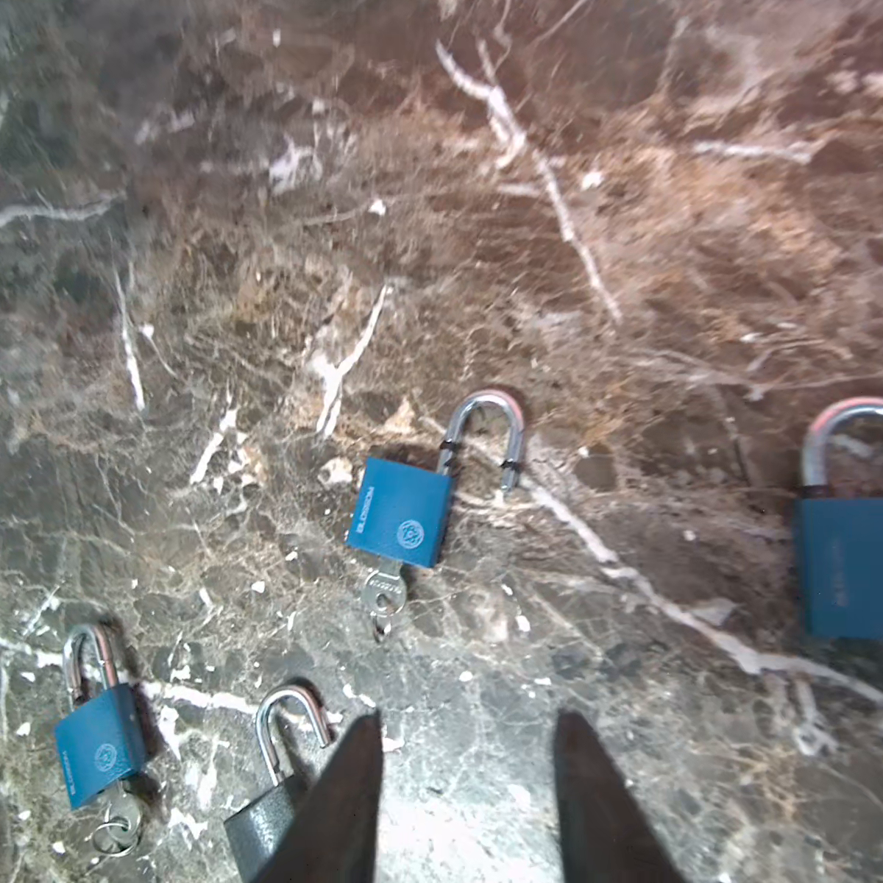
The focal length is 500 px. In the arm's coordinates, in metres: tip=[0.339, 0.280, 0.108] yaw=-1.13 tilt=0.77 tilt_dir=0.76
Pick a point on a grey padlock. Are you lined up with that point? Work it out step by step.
Grey padlock: pixel (255, 833)
Spot straight below the gripper: (533, 672)
Offset right in the image ≈ -0.106 m
Offset up in the image ≈ -0.055 m
Image right, in the arm's axes = (cos(yaw), sin(yaw)) = (cos(-1.13), sin(-1.13)) = (0.427, -0.904)
Image up, in the arm's axes = (-sin(yaw), cos(yaw)) = (0.904, 0.427)
Move = offset right · image right + offset up · image up = -0.106 · (0.427, -0.904) + (-0.055) · (0.904, 0.427) = (-0.095, 0.072) m
Target = tip + move = (0.339, 0.280) + (-0.095, 0.072) = (0.244, 0.352) m
Length of the move = √((-0.095)² + 0.072²) = 0.119 m
Lined up (within 0.02 m)? 0.119 ≥ 0.02, so no
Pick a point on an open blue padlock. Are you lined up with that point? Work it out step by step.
Open blue padlock: pixel (400, 511)
Spot straight below the gripper: (533, 672)
Offset right in the image ≈ -0.047 m
Offset up in the image ≈ 0.055 m
Image right, in the arm's axes = (cos(yaw), sin(yaw)) = (cos(-1.13), sin(-1.13)) = (0.427, -0.904)
Image up, in the arm's axes = (-sin(yaw), cos(yaw)) = (0.904, 0.427)
Move = offset right · image right + offset up · image up = -0.047 · (0.427, -0.904) + 0.055 · (0.904, 0.427) = (0.030, 0.066) m
Target = tip + move = (0.339, 0.280) + (0.030, 0.066) = (0.369, 0.346) m
Length of the move = √(0.030² + 0.066²) = 0.072 m
Lined up (within 0.02 m)? 0.072 ≥ 0.02, so no
